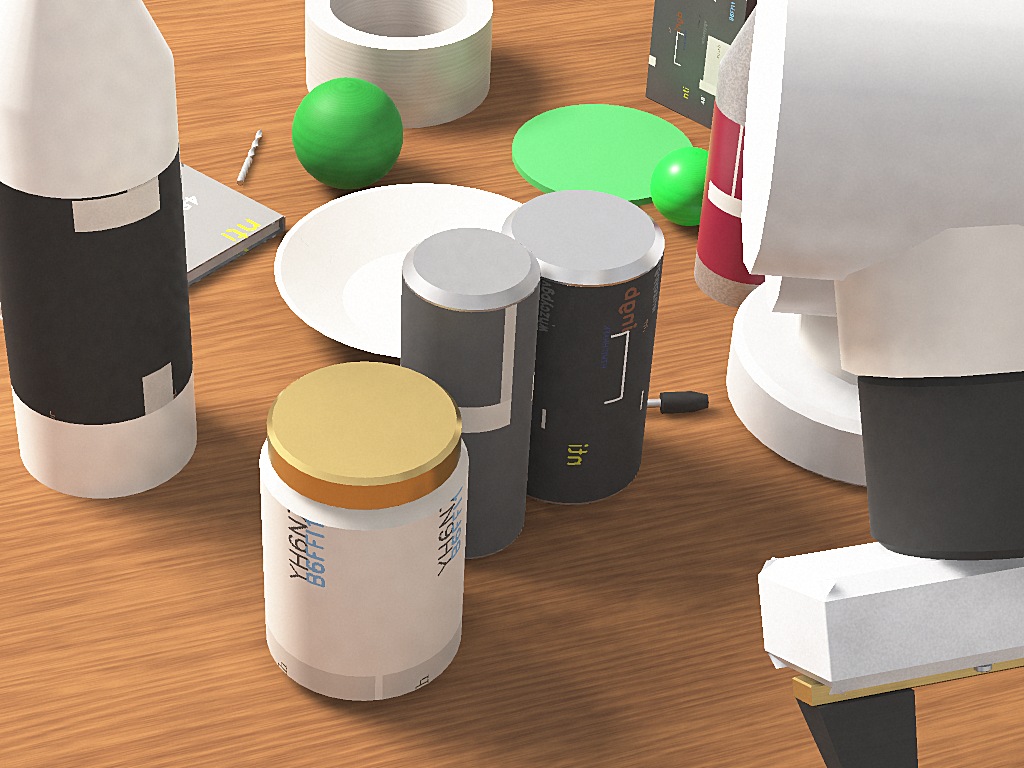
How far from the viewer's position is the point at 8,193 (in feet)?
2.580

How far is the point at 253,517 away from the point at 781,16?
40.9 cm

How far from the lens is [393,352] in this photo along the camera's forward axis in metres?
0.924

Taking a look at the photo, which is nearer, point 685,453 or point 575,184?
point 685,453

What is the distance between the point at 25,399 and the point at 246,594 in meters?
0.124

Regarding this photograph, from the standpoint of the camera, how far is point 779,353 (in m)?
0.915

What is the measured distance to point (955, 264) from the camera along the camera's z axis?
1.748ft

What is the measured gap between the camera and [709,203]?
983mm

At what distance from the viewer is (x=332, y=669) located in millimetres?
771

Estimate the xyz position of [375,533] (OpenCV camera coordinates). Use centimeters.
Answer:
(-4.8, 5.3, 72.8)

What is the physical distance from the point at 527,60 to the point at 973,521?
685 mm

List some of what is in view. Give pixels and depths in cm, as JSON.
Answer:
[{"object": "coaster", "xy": [595, 150], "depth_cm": 110.1}, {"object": "jar", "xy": [364, 530], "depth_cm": 72.6}]

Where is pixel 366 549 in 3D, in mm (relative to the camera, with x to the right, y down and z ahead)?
(-51, 59, 732)

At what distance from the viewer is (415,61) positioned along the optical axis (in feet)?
3.587

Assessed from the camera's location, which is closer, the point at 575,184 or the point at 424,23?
the point at 575,184

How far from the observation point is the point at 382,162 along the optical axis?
1.043 metres

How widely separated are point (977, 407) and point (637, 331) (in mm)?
301
